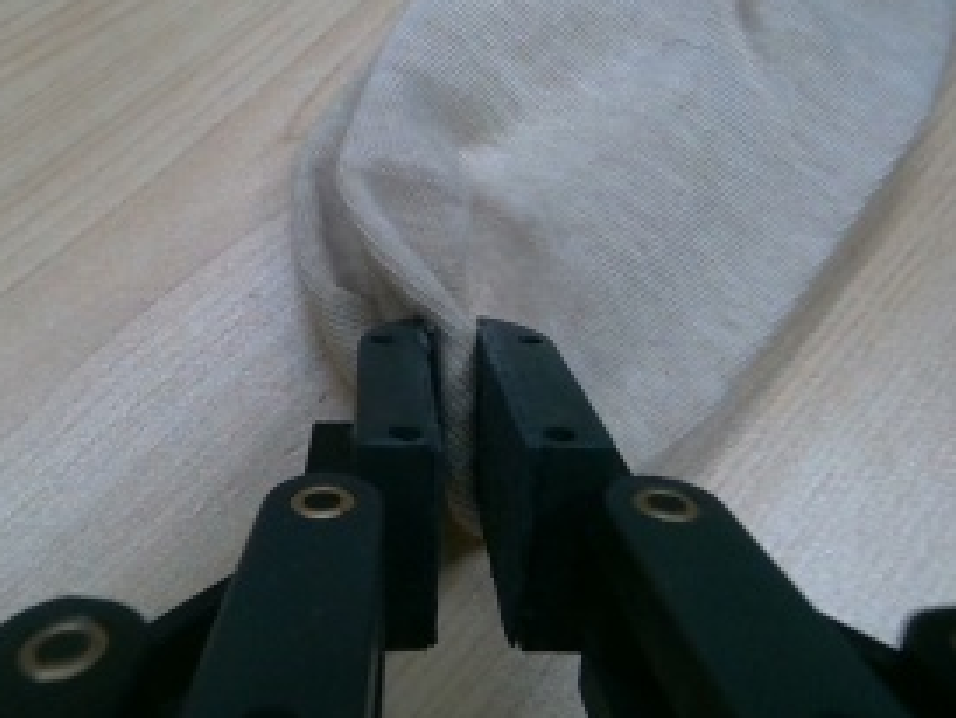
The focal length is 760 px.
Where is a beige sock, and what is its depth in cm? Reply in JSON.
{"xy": [600, 159], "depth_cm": 13.3}
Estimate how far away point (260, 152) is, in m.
0.144
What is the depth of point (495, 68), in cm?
14.0
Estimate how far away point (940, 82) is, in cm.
15.6
